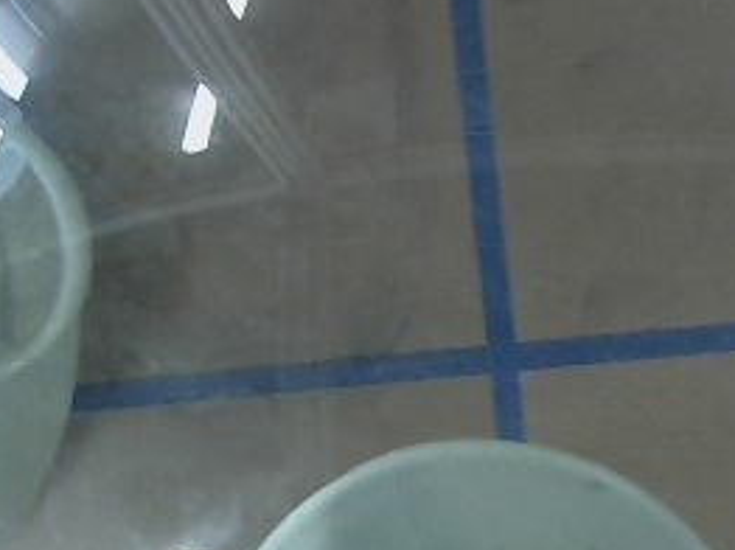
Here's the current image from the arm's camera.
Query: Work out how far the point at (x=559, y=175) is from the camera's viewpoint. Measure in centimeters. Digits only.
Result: 38
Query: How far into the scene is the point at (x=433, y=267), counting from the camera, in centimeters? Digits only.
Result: 40
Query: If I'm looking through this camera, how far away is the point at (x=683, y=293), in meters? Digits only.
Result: 0.43
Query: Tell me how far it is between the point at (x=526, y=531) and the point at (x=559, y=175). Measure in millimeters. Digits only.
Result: 238
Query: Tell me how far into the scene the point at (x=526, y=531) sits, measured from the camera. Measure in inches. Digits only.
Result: 6
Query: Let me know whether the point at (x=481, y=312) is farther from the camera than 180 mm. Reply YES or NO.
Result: YES
